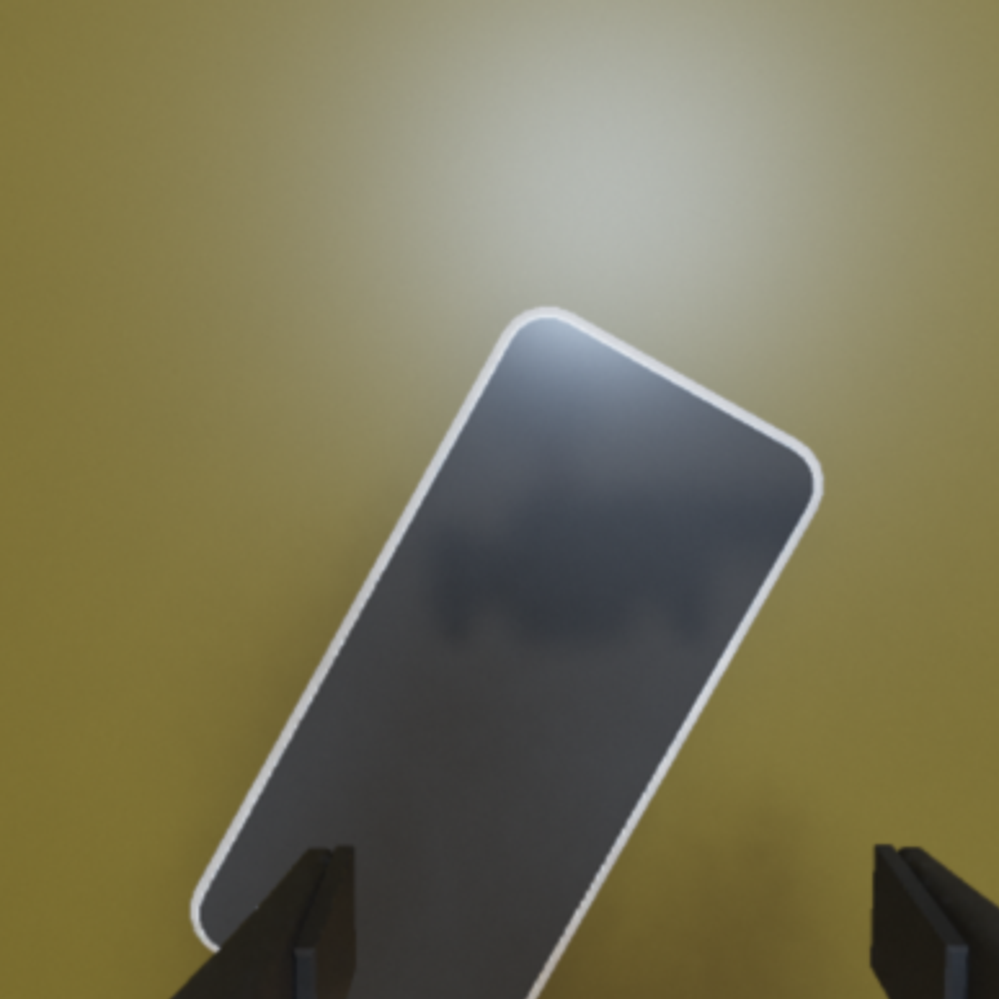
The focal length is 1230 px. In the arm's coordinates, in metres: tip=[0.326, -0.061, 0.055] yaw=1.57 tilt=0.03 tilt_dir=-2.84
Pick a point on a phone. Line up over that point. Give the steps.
Phone: pixel (517, 677)
Where the gripper would land: (586, 703)
Error right in the picture ~ -0.014 m
Error up in the picture ~ 0.005 m
Picture right, in the arm's axes = (cos(yaw), sin(yaw)) = (cos(1.57), sin(1.57)) = (0.001, 1.000)
Picture up, in the arm's axes = (-sin(yaw), cos(yaw)) = (-1.000, 0.001)
Move = error right * picture right + error up * picture up = -0.014 * (0.001, 1.000) + 0.005 * (-1.000, 0.001) = (-0.005, -0.014) m
Goal = tip + move = (0.326, -0.061) + (-0.005, -0.014) = (0.321, -0.075) m
Length of the move = sqrt((-0.005)**2 + (-0.014)**2) = 0.015 m
Lined up to begin with (within 0.02 m)? 0.015 < 0.02, so yes
